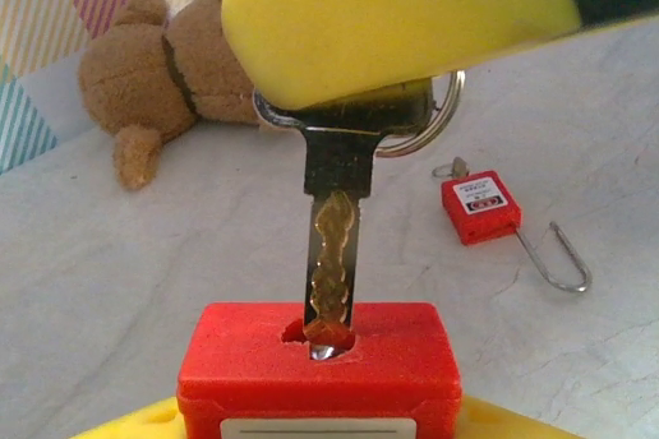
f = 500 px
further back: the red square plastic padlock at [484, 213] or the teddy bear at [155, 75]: the teddy bear
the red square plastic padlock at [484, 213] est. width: 0.04 meters
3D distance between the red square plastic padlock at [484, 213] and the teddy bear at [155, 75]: 0.32 meters
